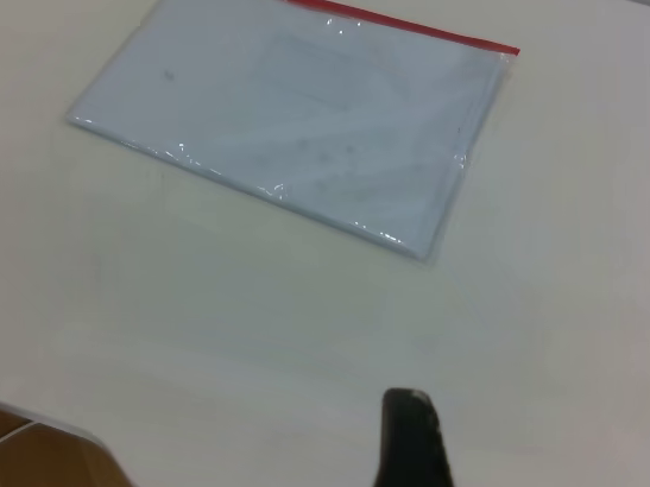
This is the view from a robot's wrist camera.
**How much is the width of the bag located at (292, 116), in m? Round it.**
Approx. 0.31m

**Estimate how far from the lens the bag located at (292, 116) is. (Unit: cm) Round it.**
Approx. 61cm

